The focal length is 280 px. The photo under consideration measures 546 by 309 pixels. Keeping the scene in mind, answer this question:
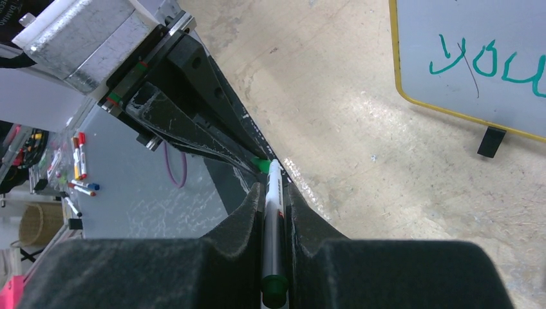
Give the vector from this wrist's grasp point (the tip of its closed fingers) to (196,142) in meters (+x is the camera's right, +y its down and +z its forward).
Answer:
(-0.058, -0.038, 0.056)

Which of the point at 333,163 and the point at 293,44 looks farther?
the point at 293,44

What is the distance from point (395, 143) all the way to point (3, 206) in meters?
3.183

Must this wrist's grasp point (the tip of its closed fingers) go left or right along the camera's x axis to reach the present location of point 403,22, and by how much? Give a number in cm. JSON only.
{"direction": "right", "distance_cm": 9.8}

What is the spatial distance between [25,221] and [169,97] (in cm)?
311.0

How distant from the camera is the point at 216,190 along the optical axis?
1.417ft

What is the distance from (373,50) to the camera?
33.9cm

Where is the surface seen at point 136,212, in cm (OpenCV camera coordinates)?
(-27.7, 10.5, 54.3)

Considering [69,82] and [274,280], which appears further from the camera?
[69,82]

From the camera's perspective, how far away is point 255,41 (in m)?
0.457

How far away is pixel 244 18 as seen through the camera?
48.4cm

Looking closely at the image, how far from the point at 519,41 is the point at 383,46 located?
0.173 m

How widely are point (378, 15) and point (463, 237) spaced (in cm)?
26.9

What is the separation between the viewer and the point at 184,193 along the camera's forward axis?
473mm

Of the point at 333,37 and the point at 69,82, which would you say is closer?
the point at 69,82

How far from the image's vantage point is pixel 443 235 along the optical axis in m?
0.262

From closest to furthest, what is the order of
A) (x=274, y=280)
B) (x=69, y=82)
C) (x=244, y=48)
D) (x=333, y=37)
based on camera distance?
(x=274, y=280), (x=69, y=82), (x=333, y=37), (x=244, y=48)

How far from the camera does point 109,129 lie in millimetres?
676

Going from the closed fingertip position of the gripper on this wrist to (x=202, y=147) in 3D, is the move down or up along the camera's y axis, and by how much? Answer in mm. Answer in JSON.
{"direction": "up", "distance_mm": 34}

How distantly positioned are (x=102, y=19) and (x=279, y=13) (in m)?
0.383

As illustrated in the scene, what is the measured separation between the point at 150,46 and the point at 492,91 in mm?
247

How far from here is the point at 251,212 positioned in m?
0.111

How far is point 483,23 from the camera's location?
176 millimetres

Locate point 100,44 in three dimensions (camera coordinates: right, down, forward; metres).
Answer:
(-0.070, -0.045, 0.108)

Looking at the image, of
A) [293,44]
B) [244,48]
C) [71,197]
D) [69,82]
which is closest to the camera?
[69,82]

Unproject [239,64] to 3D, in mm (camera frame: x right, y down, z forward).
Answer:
(-66, -157, 468)

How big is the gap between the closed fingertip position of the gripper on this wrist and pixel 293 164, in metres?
0.225
